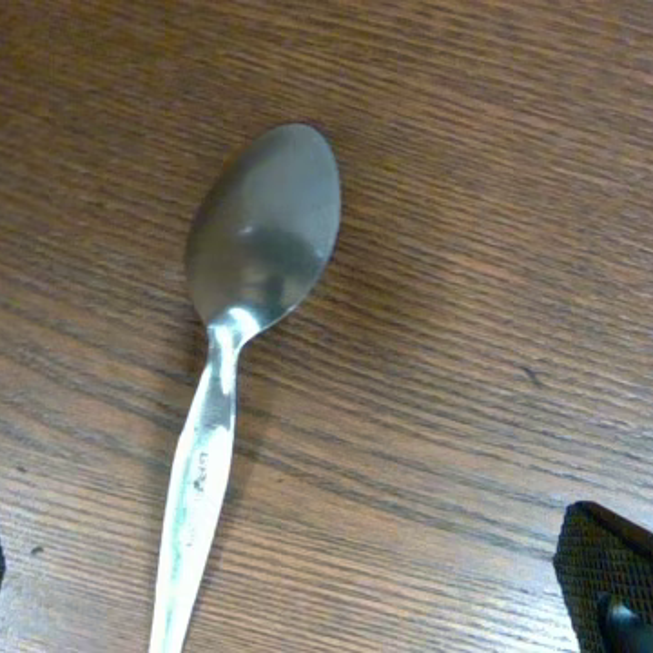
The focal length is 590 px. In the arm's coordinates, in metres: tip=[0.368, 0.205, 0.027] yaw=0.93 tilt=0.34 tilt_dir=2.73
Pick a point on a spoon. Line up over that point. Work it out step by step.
Spoon: at (263, 234)
Going straight down, the gripper lands at: (292, 457)
Offset right in the picture ≈ -0.005 m
Offset up in the picture ≈ 0.049 m
Picture right, in the arm's axes = (cos(yaw), sin(yaw)) = (cos(0.93), sin(0.93)) = (0.598, 0.802)
Picture up, in the arm's axes = (-sin(yaw), cos(yaw)) = (-0.802, 0.598)
Move = offset right * picture right + offset up * picture up = -0.005 * (0.598, 0.802) + 0.049 * (-0.802, 0.598) = (-0.042, 0.025) m
New position = tip + move = (0.368, 0.205) + (-0.042, 0.025) = (0.326, 0.230) m
Distance to move = sqrt((-0.042)^2 + 0.025^2) = 0.049 m
Already lined up (within 0.02 m)? 0.049 >= 0.02, so no
